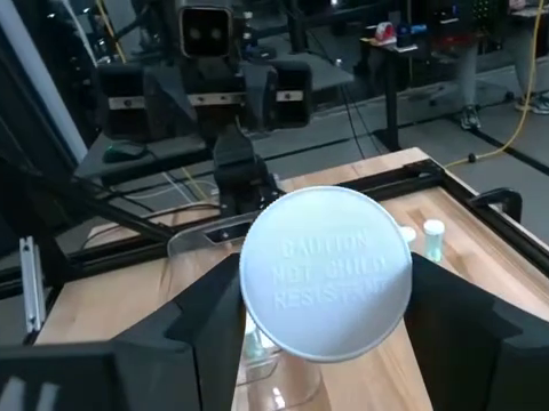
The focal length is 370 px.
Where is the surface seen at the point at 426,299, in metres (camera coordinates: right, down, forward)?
(0.035, 0.022, 0.084)

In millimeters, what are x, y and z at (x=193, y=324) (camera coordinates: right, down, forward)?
(-14, 21, 66)

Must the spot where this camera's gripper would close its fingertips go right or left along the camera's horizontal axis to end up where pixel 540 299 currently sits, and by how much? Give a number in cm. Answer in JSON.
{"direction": "right", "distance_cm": 31.5}

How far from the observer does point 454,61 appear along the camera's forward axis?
3008 millimetres

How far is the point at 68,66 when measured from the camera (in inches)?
132.30

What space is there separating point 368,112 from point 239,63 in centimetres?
327.3

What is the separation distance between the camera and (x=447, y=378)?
0.076 metres

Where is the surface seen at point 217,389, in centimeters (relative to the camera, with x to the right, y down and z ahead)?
(-1.2, 3.9, 7.8)

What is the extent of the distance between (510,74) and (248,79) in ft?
13.242

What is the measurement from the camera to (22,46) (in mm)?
2931

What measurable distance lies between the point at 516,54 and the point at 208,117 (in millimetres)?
2917

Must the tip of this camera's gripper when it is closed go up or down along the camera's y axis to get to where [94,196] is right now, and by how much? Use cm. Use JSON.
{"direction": "up", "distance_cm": 3.3}

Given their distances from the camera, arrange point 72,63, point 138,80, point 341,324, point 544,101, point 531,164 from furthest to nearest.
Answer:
1. point 72,63
2. point 544,101
3. point 531,164
4. point 138,80
5. point 341,324

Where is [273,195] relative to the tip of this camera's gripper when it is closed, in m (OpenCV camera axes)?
(-0.016, -0.036, 0.578)

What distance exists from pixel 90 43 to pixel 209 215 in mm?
3285

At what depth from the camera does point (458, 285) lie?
79 millimetres

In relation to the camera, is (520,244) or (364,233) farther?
(520,244)

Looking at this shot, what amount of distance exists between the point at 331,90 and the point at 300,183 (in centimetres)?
33.2

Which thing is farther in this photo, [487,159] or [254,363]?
[487,159]

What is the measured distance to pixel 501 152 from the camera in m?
2.367

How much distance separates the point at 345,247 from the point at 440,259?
50.3 centimetres

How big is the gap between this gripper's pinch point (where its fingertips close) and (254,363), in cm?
38.7

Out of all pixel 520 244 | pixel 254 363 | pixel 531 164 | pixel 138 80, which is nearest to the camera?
pixel 138 80

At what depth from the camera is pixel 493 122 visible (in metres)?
2.783

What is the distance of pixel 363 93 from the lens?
357.9 centimetres

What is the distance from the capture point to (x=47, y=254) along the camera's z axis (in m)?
0.655

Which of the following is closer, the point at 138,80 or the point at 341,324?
the point at 341,324
